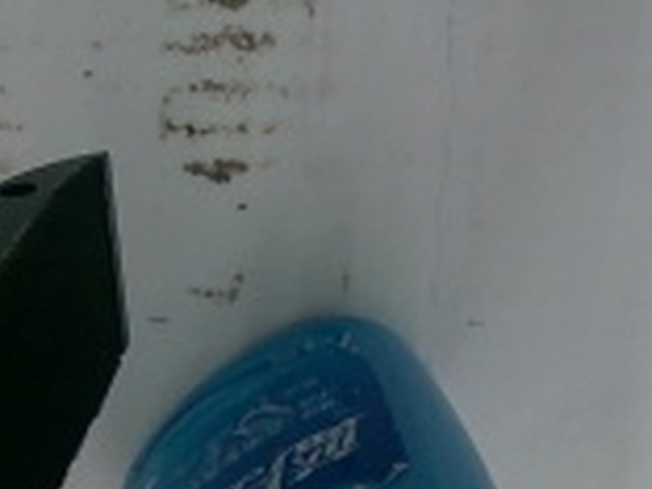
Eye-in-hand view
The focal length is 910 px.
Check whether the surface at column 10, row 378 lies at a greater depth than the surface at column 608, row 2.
no
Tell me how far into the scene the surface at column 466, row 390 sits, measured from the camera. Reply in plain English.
That's 26.7 centimetres.
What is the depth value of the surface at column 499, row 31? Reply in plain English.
Its depth is about 24.2 centimetres.
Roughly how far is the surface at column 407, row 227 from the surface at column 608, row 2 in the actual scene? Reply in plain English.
About 8.4 centimetres apart.
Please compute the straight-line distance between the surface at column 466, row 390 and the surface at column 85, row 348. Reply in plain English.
About 18.4 centimetres.
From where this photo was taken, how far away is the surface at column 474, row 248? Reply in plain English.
It's 25.7 centimetres away.
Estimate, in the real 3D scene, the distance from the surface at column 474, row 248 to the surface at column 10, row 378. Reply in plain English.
Around 19.0 centimetres.
